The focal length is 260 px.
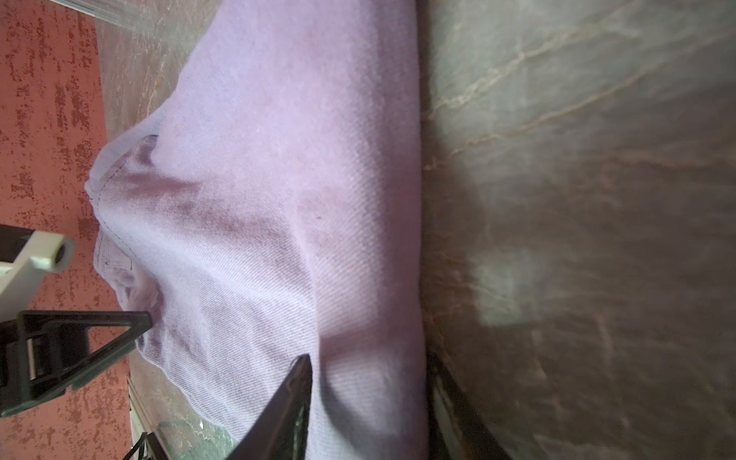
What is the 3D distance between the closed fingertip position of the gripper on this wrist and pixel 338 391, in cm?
1.3

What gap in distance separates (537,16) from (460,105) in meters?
0.027

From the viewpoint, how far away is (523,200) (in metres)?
0.075

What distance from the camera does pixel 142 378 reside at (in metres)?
0.463

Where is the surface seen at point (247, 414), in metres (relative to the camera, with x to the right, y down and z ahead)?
(-0.065, 0.100, 0.145)

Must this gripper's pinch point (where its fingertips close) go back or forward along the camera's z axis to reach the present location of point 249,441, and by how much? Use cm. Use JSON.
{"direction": "back", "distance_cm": 3.5}

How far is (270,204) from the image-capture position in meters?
0.110

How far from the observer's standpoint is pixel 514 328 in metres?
0.079

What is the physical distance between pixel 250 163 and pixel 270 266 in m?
0.044

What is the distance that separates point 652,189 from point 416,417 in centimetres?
8.3

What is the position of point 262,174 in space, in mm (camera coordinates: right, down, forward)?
(-43, -20, 111)

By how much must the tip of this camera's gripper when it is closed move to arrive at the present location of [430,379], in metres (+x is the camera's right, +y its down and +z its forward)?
(0.021, -0.003, -0.010)

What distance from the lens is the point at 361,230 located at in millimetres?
84

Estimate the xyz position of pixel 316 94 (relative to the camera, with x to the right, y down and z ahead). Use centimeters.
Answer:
(-1.6, -4.1, 8.6)

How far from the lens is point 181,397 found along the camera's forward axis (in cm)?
31.1

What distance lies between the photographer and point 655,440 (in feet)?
0.202

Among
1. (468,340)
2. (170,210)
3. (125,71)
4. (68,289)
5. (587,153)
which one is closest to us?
(587,153)

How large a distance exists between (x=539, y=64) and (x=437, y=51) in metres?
0.031

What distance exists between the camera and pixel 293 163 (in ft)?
0.311

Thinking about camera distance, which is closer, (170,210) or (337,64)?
(337,64)

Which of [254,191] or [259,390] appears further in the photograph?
[259,390]

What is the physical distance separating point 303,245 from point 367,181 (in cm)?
3.4

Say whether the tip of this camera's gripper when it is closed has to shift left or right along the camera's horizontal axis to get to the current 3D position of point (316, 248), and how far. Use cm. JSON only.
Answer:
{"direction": "left", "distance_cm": 1.8}

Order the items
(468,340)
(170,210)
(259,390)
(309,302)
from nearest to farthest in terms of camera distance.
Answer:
(468,340) < (309,302) < (259,390) < (170,210)

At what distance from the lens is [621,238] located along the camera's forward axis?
63 millimetres

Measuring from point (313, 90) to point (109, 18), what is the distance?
1.913 feet

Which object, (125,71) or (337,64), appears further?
(125,71)
